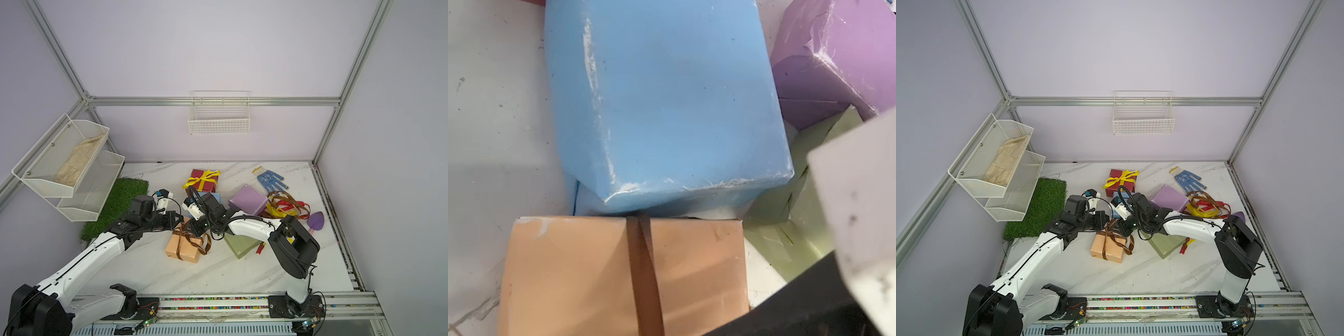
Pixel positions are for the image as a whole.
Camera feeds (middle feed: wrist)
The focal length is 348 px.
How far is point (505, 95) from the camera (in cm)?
22.1
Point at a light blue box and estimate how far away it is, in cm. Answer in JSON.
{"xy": [660, 92], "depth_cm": 19.0}
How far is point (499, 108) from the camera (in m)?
0.217
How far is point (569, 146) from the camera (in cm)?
18.8
